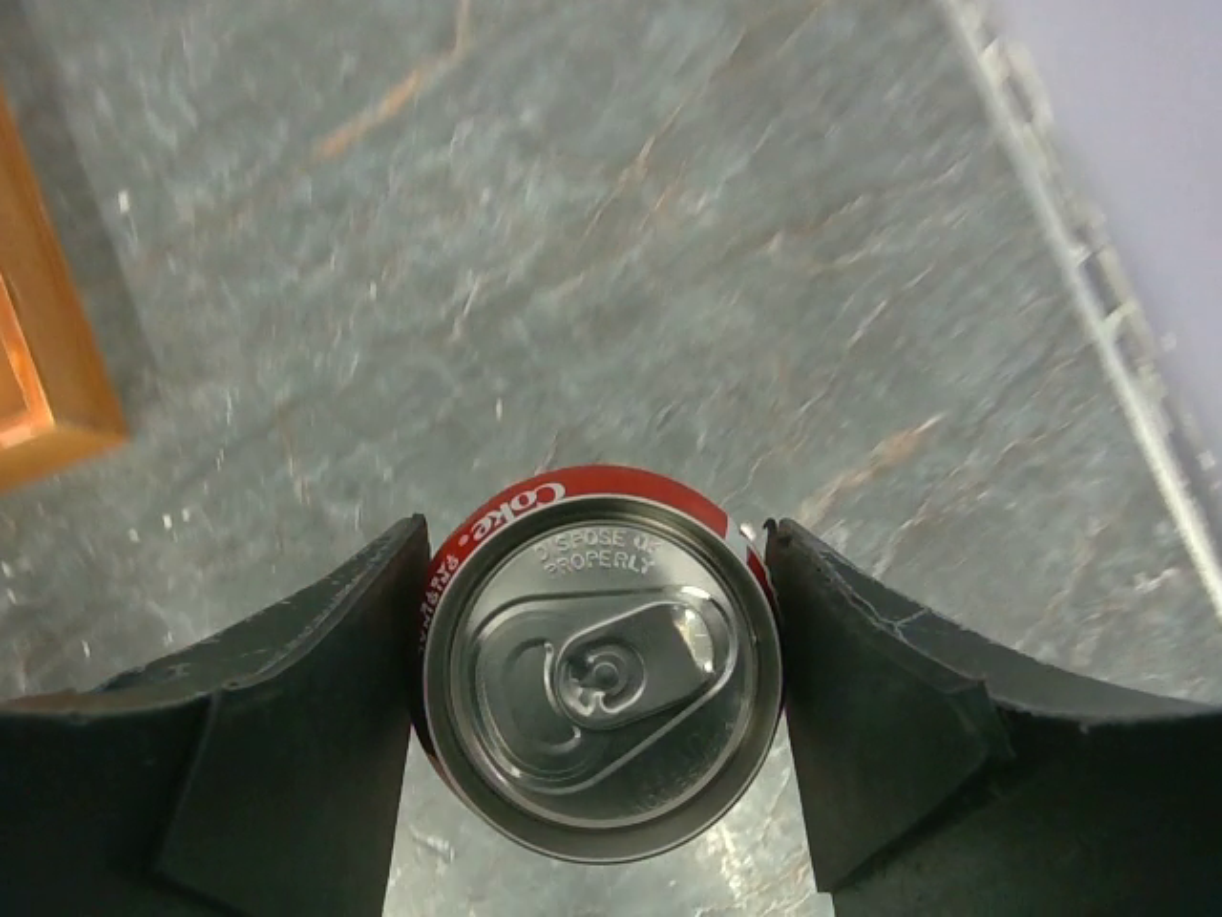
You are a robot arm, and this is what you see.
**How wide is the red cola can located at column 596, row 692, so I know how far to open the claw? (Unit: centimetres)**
5.5 cm.

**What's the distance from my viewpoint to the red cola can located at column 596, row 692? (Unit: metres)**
0.110 m.

